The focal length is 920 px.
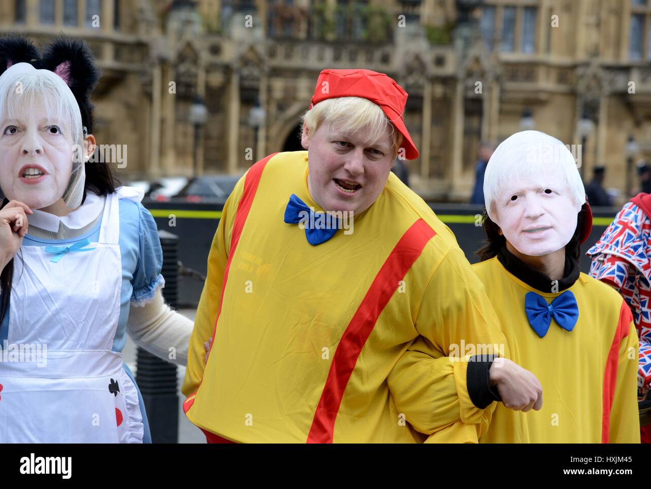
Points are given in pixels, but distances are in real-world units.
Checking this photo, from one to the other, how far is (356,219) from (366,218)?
30 millimetres

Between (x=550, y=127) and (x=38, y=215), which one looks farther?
(x=550, y=127)

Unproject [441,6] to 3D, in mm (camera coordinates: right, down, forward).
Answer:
(3455, -7109, 27436)

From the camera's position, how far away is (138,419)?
287 centimetres

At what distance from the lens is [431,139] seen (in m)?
25.9

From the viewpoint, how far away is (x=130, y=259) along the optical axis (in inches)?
111

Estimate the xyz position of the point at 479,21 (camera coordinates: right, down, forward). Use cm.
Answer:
(442, -640, 2636)

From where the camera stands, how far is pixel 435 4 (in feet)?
89.8

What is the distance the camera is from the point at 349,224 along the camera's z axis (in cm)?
262

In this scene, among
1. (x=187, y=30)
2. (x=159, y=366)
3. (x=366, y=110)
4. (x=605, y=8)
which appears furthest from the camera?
(x=605, y=8)

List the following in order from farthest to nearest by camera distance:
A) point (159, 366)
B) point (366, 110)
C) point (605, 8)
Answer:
point (605, 8), point (159, 366), point (366, 110)

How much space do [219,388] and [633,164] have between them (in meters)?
27.9

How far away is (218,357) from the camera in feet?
8.78

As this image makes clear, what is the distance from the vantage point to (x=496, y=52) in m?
26.4

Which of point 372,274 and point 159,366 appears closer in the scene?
point 372,274

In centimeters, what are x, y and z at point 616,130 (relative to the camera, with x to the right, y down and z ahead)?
(907, -356, 2859)

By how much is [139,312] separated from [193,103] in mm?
22132

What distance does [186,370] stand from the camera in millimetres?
2944

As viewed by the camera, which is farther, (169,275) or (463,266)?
(169,275)

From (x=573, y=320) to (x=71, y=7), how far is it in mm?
24493

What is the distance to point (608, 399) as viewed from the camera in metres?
2.79

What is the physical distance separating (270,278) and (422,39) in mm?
23430

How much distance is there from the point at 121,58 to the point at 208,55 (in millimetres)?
2614
